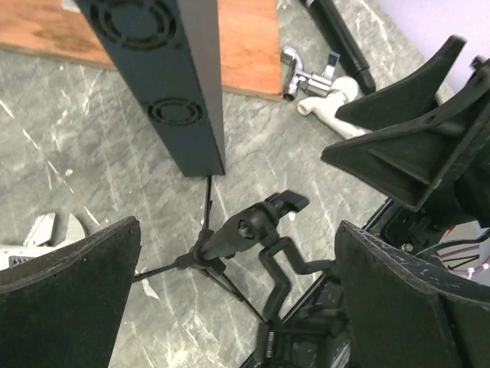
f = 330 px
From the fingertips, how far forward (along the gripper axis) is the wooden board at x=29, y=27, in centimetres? Approximately 26.6 cm.
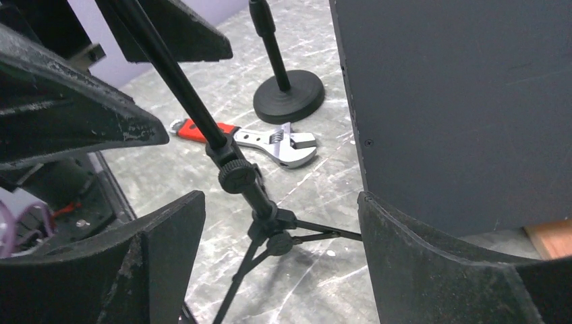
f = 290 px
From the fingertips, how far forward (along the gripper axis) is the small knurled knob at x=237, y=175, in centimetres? Approximately 2.0 cm.
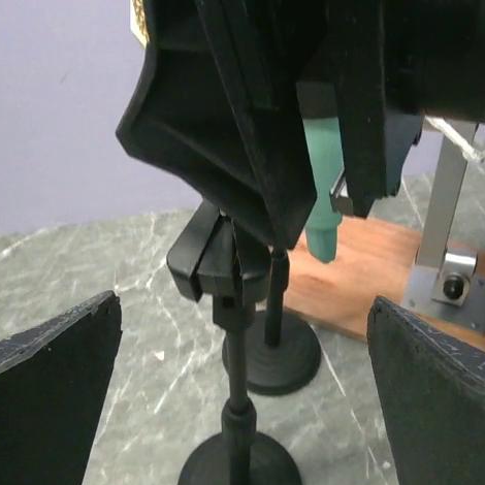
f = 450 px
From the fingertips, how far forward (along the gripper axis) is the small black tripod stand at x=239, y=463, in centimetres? Approximately 0.6 cm.
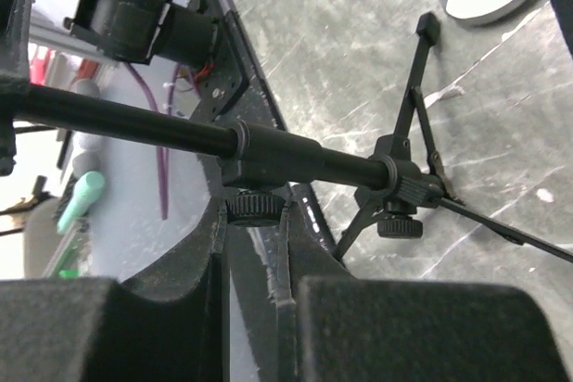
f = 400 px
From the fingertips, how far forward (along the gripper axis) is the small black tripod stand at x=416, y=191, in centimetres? Approximately 2.6 cm.
